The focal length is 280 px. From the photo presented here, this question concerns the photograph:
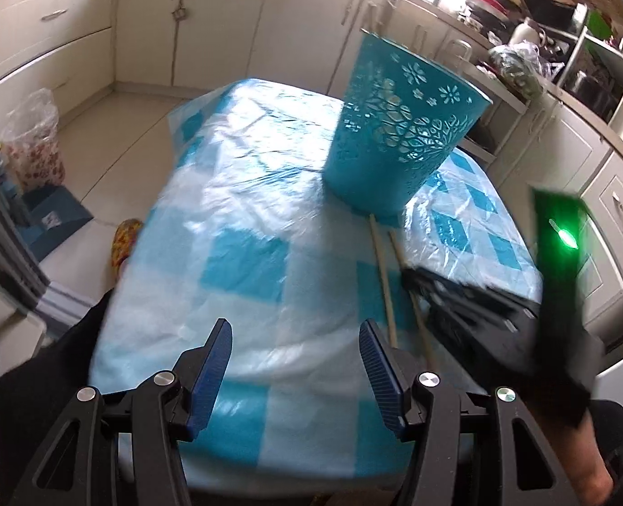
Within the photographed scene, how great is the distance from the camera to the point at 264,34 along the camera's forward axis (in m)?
0.877

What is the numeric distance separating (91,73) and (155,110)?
42.5 centimetres

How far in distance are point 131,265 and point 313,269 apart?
0.131m

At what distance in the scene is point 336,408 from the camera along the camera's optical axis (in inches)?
5.76

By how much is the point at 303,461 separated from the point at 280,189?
21.9 centimetres

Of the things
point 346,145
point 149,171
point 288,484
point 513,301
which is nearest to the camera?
point 288,484

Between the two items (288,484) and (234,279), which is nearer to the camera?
(288,484)

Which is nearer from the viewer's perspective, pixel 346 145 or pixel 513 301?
pixel 513 301

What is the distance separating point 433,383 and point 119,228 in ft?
2.285

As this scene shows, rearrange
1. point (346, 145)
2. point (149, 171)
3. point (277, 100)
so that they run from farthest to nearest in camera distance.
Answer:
point (149, 171)
point (277, 100)
point (346, 145)

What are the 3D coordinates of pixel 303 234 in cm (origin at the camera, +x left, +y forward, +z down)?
(0.7, 22.7, -1.5)

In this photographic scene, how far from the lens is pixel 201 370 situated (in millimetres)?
80

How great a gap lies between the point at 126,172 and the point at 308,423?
0.949 meters

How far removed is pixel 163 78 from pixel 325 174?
1.286 meters

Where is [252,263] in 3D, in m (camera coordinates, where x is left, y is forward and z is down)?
(0.041, 0.193, 0.007)

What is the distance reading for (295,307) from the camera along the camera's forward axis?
183 millimetres

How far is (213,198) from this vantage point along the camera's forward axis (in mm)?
216

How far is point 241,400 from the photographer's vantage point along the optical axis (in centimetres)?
13.1

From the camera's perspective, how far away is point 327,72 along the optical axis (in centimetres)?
101.1

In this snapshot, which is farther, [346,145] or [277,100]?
[277,100]

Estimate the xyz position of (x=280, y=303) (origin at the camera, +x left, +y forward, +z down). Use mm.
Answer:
(20, 181, 33)

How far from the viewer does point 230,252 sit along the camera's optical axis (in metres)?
0.192

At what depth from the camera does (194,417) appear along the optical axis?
0.063 metres
